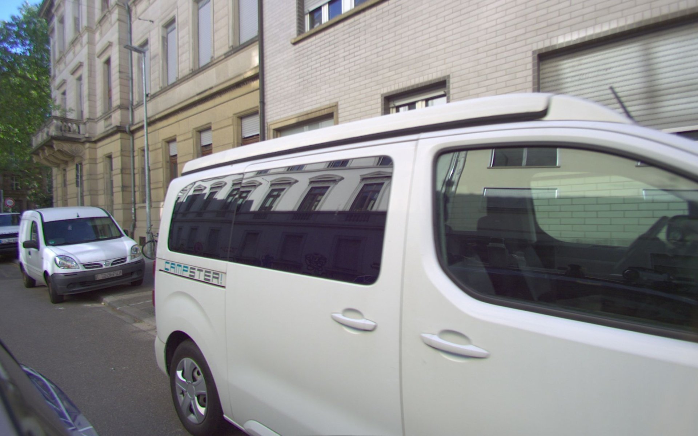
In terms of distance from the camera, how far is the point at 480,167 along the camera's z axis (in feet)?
4.36

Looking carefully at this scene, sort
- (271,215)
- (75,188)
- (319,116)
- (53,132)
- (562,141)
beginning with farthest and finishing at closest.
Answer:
(75,188) → (53,132) → (271,215) → (319,116) → (562,141)

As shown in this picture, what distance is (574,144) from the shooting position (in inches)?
44.8

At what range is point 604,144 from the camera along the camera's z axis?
3.63 feet

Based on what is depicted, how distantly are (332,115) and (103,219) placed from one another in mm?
8588

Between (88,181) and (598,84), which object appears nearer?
(598,84)

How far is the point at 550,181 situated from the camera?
3.83 ft

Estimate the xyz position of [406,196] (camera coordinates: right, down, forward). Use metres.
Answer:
(0.26, -0.08, 1.46)

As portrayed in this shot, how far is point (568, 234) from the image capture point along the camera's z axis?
43.4 inches

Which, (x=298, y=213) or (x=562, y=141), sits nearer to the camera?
(x=562, y=141)

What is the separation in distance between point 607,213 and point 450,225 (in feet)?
1.54

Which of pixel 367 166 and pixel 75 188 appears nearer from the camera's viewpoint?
pixel 367 166

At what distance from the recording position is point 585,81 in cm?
115

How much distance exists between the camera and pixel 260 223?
234cm

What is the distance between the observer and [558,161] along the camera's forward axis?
1163 millimetres

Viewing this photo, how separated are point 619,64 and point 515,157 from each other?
0.37 m

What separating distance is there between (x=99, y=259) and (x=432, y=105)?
7.48 meters

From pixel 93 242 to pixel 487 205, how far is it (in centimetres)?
831

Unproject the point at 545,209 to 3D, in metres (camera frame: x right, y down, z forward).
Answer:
(0.65, -0.02, 1.17)

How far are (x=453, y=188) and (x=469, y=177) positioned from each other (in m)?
0.07

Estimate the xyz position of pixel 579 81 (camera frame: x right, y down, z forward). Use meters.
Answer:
(0.76, -0.42, 1.16)

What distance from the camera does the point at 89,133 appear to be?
15.9 metres

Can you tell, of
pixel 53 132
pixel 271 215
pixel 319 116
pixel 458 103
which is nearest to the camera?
pixel 458 103
